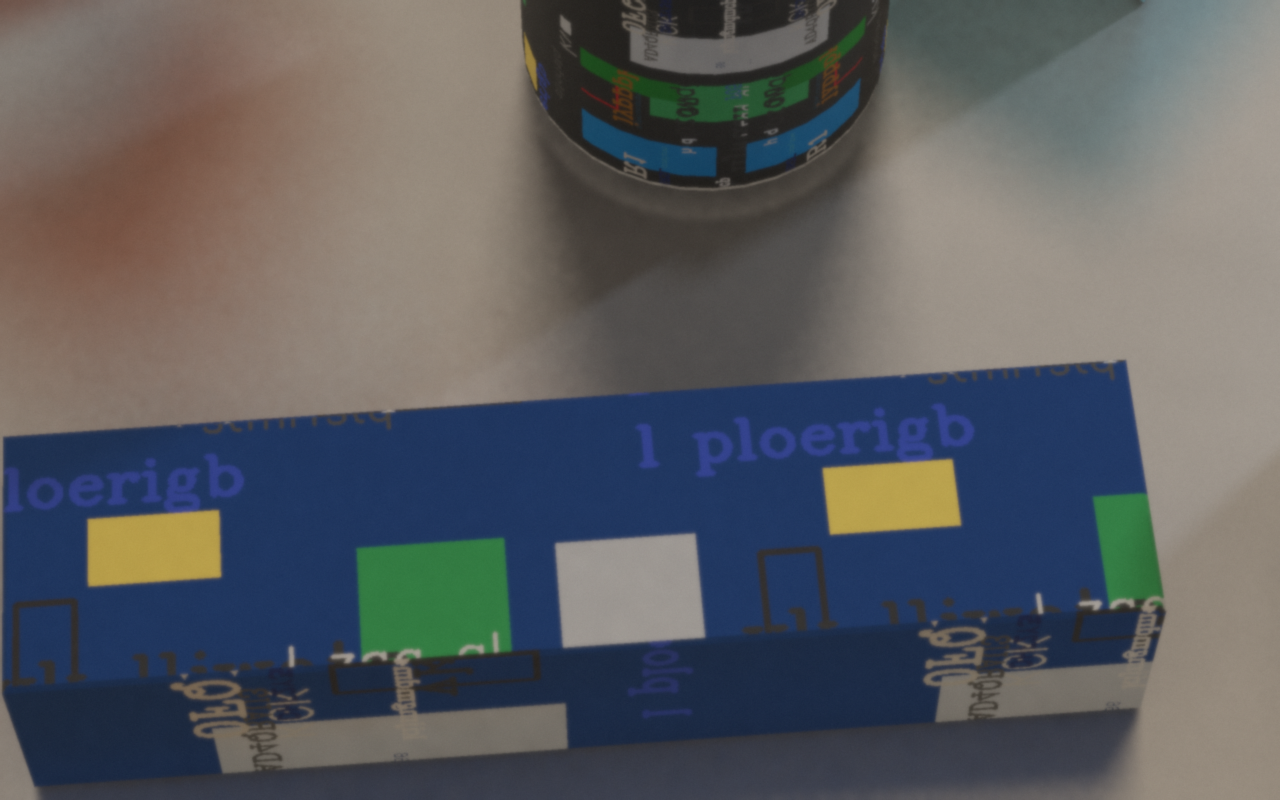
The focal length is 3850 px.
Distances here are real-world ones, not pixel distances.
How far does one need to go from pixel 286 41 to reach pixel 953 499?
0.167m

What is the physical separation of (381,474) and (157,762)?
0.200ft

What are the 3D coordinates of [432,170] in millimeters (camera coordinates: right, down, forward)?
(-37, -41, 693)

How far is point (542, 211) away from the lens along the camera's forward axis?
2.260 ft

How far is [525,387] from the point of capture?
2.203 feet

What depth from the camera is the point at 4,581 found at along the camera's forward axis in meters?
0.611

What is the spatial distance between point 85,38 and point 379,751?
15.7 centimetres

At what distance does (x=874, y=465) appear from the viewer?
0.621m

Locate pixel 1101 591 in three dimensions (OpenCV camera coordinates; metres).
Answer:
(0.073, 0.030, 0.609)

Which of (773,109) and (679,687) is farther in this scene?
(773,109)

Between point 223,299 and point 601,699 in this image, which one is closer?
point 601,699

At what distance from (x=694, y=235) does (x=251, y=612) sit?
12.3 cm

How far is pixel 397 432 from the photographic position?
62.4cm

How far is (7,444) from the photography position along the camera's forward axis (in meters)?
0.623

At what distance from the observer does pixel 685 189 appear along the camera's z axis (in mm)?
686

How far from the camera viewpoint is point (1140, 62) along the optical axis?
2.311 feet

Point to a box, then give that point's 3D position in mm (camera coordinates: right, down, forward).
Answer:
(576,572), at (-10, 27, 611)
